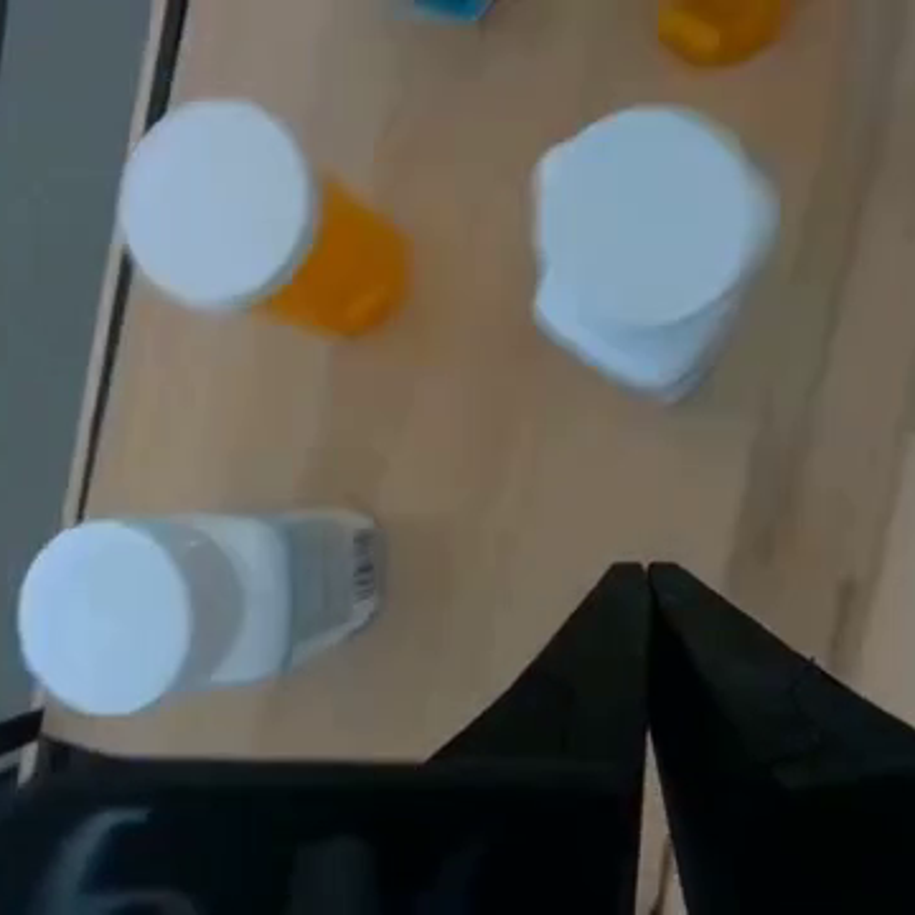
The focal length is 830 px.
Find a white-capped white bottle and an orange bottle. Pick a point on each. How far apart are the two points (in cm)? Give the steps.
White-capped white bottle: at (184, 601), depth ≈ 15.7 cm
Orange bottle: at (252, 237), depth ≈ 17.7 cm
Gap in the image plane ≈ 7.5 cm
Depth gap = 17.7 − 15.7 = 2.0 cm
Total distance = √(gap in the image plane² + depth gap²) = √(7.5² + 2.0²) = 7.8 cm
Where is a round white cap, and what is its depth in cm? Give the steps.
Location: (217, 191)
Opposite edges: (160, 119), (273, 288)
Apparent size = √((273 − 160)² + (288 − 119)²) = 203 px
True size ≈ 4.6 cm
Distance from the camera = focal length × true size ÷ apparent size = 830 × 4.6 ÷ 203 = 18.8 cm
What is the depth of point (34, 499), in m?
1.20
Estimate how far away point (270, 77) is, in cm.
24.5
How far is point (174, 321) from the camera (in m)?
0.25
